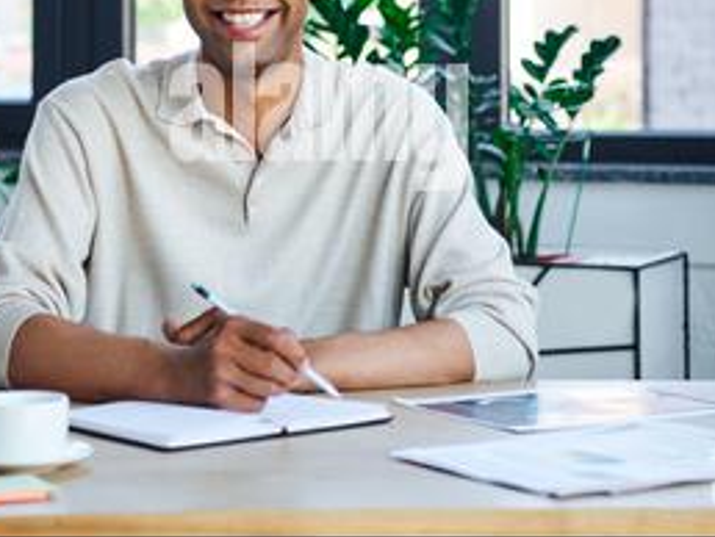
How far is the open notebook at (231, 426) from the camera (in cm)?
172.3
